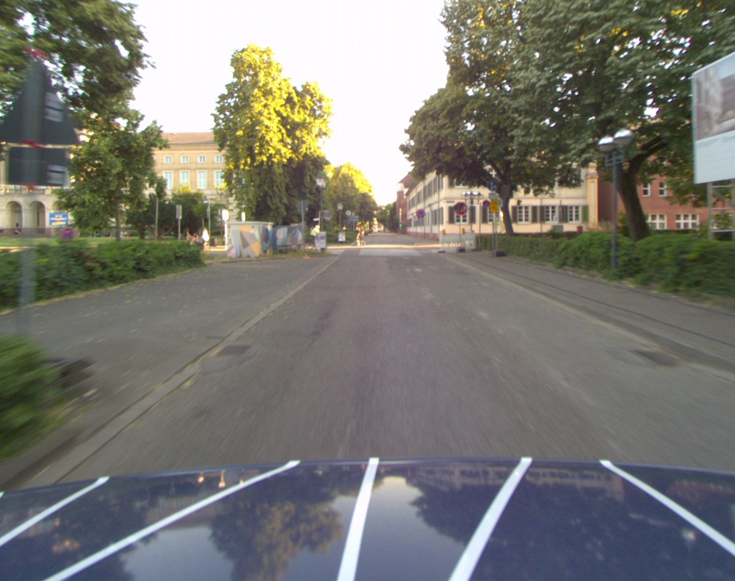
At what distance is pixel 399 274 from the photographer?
15973 mm

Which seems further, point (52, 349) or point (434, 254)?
point (434, 254)

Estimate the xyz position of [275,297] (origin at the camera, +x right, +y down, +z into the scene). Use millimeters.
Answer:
(-2238, 141, 11205)

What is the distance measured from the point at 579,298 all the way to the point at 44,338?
10.0 meters

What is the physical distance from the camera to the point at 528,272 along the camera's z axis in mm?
15277

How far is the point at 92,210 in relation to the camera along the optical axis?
74.5 feet

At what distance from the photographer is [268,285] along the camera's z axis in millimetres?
13453

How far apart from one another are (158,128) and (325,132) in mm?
26070

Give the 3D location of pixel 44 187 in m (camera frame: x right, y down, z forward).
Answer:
(-2.66, -0.85, 3.68)

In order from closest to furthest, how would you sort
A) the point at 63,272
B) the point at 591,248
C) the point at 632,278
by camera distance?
1. the point at 63,272
2. the point at 632,278
3. the point at 591,248

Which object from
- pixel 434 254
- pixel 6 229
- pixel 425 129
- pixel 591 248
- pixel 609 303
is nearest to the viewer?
pixel 6 229

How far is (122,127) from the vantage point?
81.8ft

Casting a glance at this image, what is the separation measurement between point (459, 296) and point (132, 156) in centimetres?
2266

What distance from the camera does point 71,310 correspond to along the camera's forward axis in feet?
29.8

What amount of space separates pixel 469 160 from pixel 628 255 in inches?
545

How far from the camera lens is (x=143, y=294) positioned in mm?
11252

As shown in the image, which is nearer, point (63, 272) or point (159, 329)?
point (159, 329)

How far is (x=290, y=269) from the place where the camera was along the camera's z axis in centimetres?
1789

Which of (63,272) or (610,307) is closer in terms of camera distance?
(610,307)

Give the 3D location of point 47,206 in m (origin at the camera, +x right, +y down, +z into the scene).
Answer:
(-2.59, -0.69, 3.63)

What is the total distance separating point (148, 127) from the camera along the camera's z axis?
24.0 m

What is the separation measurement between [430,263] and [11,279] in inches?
702

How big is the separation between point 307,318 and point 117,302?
4545 millimetres
